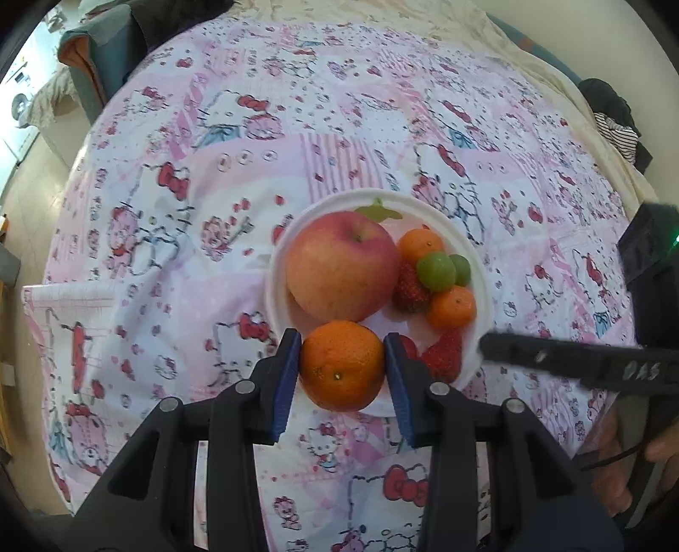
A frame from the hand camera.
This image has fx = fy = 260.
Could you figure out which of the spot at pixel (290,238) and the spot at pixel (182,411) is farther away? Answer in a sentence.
The more distant is the spot at pixel (290,238).

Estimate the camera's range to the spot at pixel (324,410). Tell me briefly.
Depth: 17.1 cm.

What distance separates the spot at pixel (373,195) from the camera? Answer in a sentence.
It's 24.3 cm away.

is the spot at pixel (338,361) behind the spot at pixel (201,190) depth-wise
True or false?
false

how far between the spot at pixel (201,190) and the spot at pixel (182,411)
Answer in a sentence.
The distance is about 20.9 cm.

